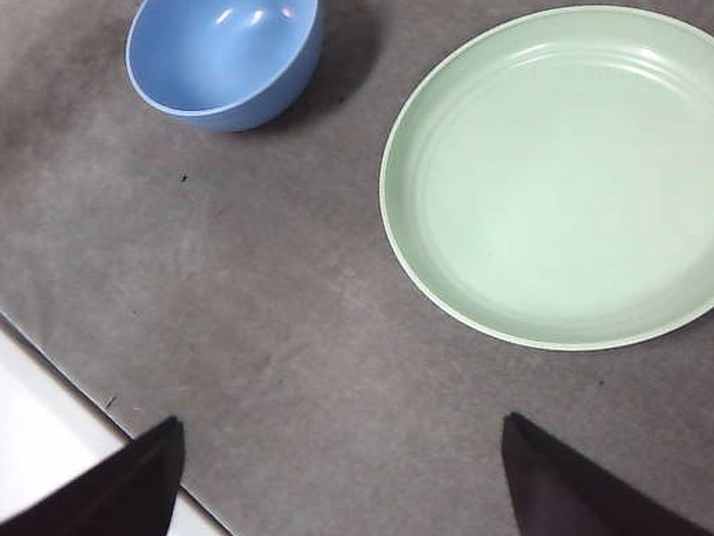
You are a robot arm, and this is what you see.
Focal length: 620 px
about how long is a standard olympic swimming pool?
an olympic swimming pool is 50 meters long.

What's the camera depth reading for the blue bowl at (225, 40), in centimeters? Digits only.
46.3

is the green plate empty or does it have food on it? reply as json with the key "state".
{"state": "empty"}

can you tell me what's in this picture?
a blue bowl and a round pale green plate sit on a grayish-brown surface, with two dark gripper fingers at the bottom edge.

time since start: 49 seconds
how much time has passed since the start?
49 seconds

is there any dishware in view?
yes, there is some dishware on the surface.

